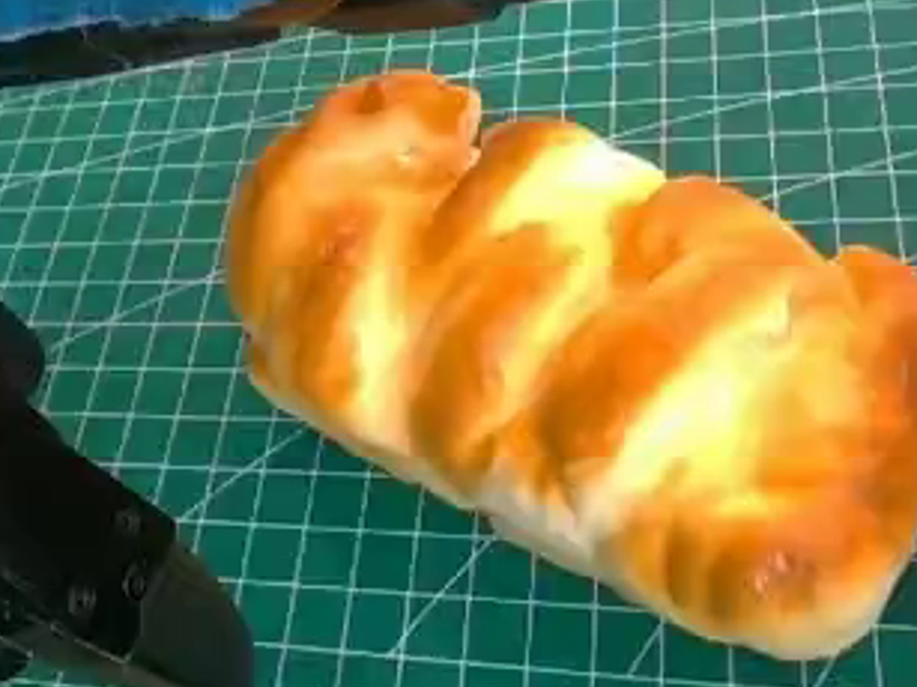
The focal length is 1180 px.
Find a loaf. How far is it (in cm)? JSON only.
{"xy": [712, 416], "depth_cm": 15.4}
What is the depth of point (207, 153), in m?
0.263
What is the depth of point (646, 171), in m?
0.183
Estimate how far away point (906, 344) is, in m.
0.159
